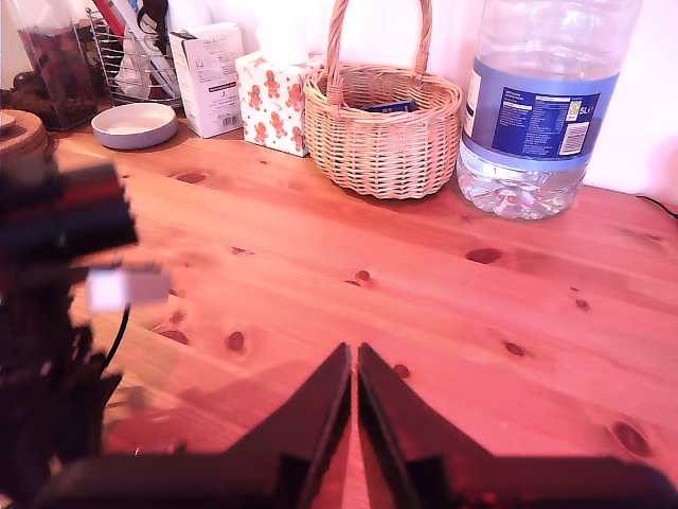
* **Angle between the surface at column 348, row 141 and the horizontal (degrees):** 88 deg
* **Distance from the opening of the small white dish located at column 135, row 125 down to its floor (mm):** 19 mm
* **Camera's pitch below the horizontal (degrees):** 38 deg
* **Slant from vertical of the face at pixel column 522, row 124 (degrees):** 0 deg
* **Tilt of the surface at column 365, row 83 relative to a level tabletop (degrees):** 87 deg
